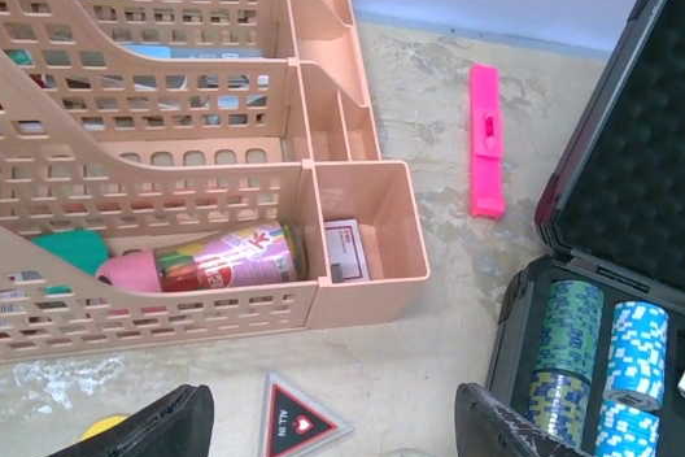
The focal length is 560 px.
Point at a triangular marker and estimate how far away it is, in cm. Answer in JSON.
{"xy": [301, 426], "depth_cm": 37.3}
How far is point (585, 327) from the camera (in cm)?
37.4
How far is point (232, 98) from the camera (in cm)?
40.5
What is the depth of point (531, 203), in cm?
48.5
